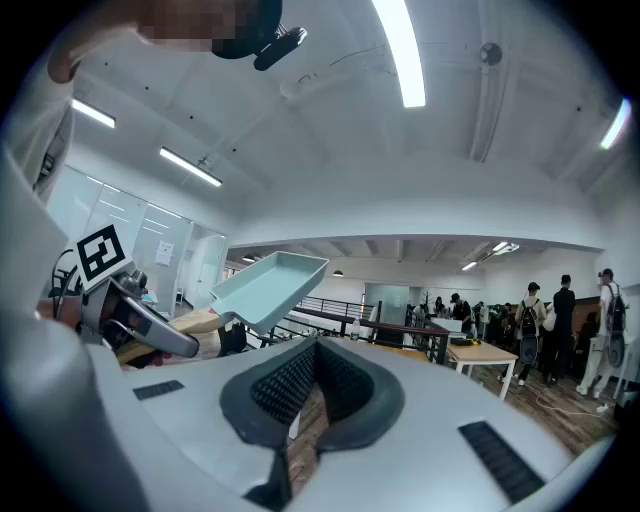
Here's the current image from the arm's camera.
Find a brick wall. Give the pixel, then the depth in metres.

Can't see any brick wall.

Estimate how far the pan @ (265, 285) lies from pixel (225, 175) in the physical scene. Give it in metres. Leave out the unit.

3.98

